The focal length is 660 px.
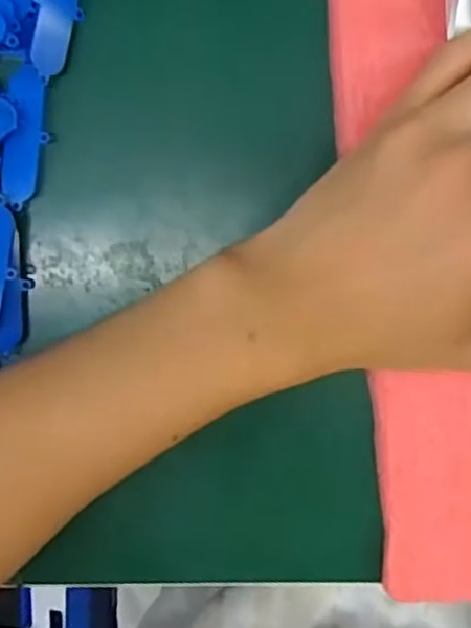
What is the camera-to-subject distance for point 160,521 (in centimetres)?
30.5

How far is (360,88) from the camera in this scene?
24.6 centimetres

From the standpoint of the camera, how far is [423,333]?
21.3cm

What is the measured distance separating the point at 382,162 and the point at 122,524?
7.64 inches

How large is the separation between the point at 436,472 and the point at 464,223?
119mm

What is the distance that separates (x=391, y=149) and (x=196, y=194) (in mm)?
89

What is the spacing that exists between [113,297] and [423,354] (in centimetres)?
12.9

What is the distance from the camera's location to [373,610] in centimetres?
34.4

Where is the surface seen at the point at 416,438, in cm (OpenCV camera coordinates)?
(7.2, 4.9, 26.9)

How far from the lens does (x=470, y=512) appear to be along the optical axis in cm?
26.9

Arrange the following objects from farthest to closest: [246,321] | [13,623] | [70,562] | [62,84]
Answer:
1. [13,623]
2. [70,562]
3. [62,84]
4. [246,321]

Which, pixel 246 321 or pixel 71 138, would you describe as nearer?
pixel 246 321

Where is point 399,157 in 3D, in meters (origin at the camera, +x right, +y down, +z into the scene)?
(0.050, -0.048, 0.201)

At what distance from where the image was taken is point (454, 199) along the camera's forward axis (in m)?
0.193

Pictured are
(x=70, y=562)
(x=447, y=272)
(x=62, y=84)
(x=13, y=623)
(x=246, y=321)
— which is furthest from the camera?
(x=13, y=623)

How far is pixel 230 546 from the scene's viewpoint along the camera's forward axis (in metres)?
0.316

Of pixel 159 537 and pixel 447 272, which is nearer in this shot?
pixel 447 272

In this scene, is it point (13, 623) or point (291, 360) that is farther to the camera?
point (13, 623)

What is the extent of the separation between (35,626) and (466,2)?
2.686ft

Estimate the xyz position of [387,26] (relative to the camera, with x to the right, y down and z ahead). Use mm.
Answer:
(56, -106, 242)

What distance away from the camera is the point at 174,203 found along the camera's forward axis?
26.7cm

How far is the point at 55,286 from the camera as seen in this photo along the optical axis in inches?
10.92

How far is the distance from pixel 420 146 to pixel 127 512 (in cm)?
19.9
